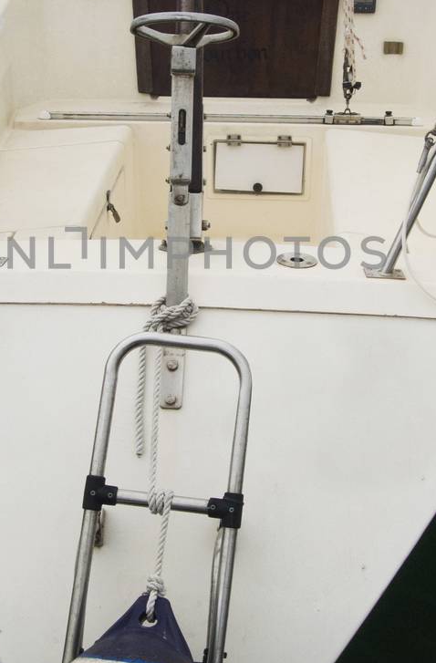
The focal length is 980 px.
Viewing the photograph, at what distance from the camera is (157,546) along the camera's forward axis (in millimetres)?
2191

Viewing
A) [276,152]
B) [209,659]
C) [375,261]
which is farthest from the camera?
[276,152]

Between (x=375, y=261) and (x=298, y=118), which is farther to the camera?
(x=298, y=118)

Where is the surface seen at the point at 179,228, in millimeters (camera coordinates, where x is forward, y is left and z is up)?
(2211, 89, 236)

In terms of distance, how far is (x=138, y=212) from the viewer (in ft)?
15.1

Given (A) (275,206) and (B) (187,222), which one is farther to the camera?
(A) (275,206)

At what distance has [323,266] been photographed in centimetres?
256

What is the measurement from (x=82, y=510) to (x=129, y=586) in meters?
0.20

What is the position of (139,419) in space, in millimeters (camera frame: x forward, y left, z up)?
(2285, 184, -200)

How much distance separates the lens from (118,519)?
2253 millimetres

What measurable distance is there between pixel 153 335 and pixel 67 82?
336cm

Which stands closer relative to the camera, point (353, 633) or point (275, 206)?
point (353, 633)

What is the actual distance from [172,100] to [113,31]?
3.22 meters

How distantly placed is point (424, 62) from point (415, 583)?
2.78m

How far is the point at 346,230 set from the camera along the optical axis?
3.56 m

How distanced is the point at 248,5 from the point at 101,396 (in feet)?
10.4

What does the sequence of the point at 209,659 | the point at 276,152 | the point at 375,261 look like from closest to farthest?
the point at 209,659
the point at 375,261
the point at 276,152

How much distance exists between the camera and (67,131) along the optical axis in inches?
179

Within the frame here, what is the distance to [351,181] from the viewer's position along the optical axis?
156 inches

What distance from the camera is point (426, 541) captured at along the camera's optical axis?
3517mm

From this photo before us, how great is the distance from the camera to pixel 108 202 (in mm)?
3987

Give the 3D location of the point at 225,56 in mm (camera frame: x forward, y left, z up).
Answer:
(4770, -39, 1367)

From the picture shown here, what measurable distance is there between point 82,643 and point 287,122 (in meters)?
2.96
